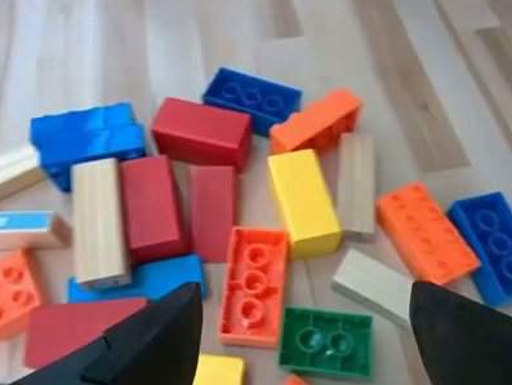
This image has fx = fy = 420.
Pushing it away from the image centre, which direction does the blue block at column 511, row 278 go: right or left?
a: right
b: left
a
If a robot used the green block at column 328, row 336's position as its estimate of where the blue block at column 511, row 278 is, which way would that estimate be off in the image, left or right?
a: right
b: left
b
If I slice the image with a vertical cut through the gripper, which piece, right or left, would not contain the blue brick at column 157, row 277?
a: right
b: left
a
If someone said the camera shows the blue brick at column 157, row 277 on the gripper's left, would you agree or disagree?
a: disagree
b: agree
b
